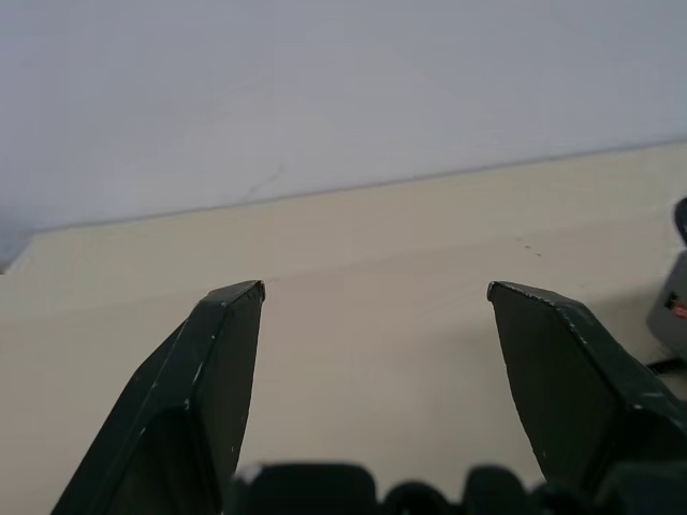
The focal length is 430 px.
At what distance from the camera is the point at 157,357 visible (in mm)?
65

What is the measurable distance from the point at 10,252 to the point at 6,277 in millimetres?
84

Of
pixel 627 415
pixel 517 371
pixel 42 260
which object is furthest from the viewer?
pixel 42 260

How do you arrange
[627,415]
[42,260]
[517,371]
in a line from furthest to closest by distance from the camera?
[42,260], [517,371], [627,415]

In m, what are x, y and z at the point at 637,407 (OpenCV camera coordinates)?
(0.041, 0.021, 0.059)

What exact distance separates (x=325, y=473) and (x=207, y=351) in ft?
0.08

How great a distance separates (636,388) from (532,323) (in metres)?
0.02

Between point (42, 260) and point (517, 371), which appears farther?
point (42, 260)

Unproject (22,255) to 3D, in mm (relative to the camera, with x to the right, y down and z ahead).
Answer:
(-374, -3, 487)

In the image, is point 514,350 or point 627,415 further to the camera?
point 514,350

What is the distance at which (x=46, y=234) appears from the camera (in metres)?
0.53

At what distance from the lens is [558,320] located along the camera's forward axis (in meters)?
0.07

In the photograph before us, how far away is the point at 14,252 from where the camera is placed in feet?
1.62

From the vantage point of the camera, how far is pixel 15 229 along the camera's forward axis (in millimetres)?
516

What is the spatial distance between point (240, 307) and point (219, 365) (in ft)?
0.05

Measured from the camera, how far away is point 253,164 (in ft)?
1.74

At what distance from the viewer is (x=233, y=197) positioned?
54.5 cm

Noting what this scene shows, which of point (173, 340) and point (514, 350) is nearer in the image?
point (173, 340)

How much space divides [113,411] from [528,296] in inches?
2.97

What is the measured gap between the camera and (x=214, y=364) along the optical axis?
6.6cm

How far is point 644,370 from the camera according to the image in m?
0.06

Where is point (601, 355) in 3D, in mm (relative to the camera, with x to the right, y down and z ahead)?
(40, 15, 65)

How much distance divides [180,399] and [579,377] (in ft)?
0.20
